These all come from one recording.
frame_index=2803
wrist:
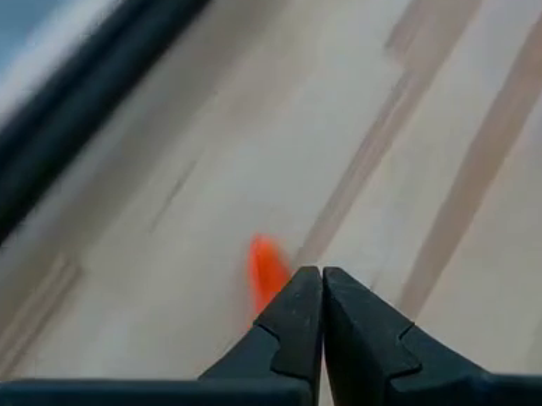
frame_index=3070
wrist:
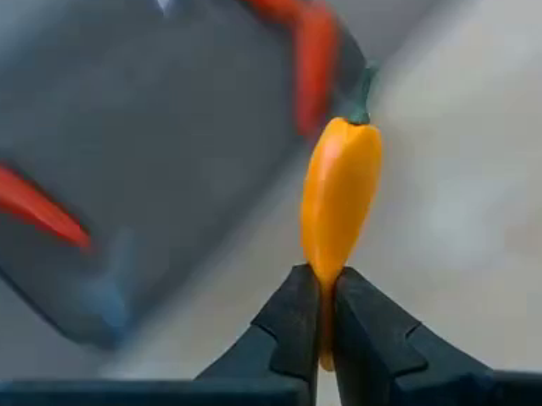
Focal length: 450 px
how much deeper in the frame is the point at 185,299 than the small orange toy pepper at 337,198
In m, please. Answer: 0.086 m
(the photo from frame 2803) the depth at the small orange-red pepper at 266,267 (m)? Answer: 0.168 m
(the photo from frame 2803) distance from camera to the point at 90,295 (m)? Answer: 0.161 m
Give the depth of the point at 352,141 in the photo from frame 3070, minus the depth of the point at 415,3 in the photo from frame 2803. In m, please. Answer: -0.106 m
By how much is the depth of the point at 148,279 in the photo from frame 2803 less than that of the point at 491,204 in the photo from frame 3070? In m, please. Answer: 0.032 m
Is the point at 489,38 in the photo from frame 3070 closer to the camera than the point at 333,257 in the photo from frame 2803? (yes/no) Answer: no
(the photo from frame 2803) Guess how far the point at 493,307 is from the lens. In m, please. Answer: 0.174 m
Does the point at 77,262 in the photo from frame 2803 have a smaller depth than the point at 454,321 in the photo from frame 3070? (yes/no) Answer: yes
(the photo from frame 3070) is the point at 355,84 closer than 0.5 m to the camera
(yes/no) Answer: yes
